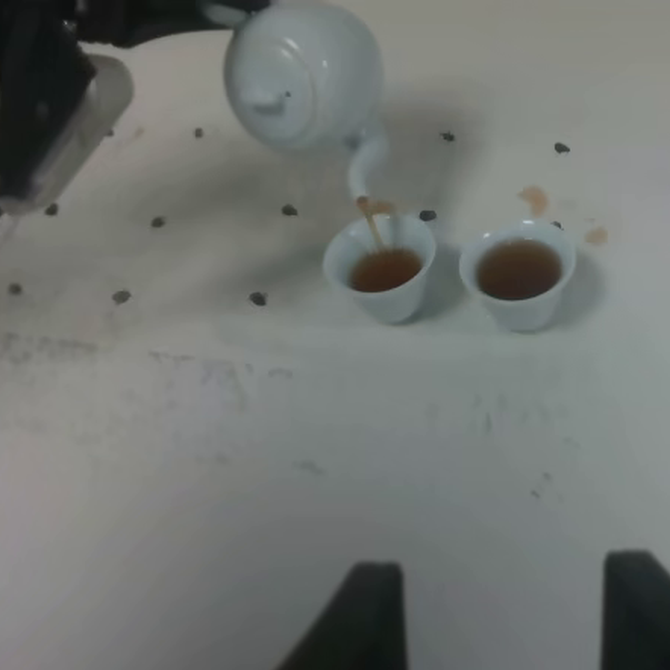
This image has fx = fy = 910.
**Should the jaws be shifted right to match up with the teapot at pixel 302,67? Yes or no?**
No

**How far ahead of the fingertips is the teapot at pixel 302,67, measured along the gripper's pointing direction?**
12.5 in

